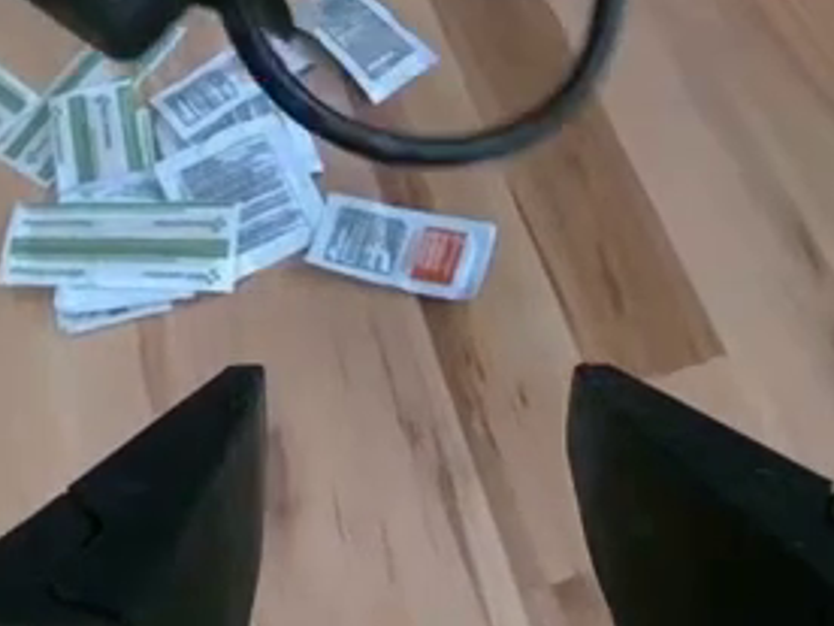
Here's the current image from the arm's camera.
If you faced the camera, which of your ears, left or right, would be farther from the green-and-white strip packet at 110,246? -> Left.
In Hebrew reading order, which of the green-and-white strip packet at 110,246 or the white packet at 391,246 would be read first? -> The white packet.
